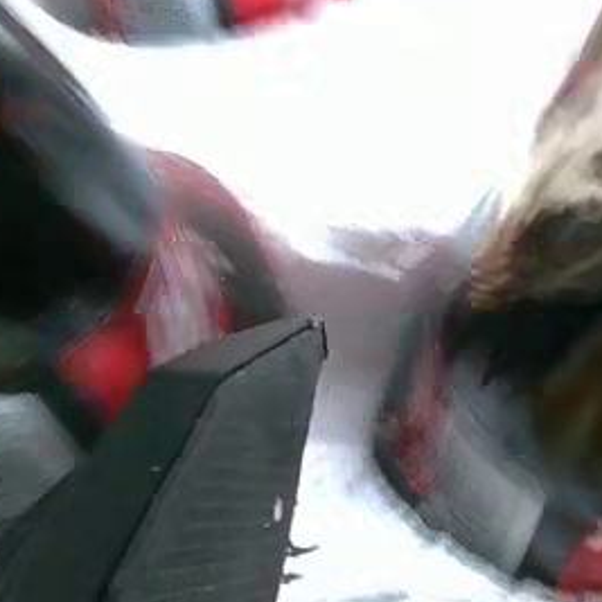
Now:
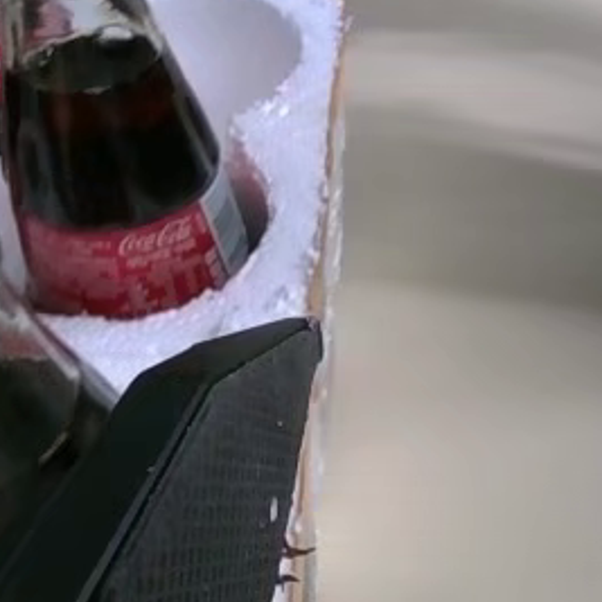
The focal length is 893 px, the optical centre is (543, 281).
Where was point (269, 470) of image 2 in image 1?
on the gripper
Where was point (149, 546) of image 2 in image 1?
on the gripper
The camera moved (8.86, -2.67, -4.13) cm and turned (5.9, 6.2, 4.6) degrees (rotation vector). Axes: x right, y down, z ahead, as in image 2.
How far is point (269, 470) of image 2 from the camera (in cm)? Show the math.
Match in image 1: it moves with the camera, so can't triangulate
Estimated depth ≈ 8.6 cm
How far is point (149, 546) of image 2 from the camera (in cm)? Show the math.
Match in image 1: it moves with the camera, so can't triangulate
Estimated depth ≈ 6.2 cm
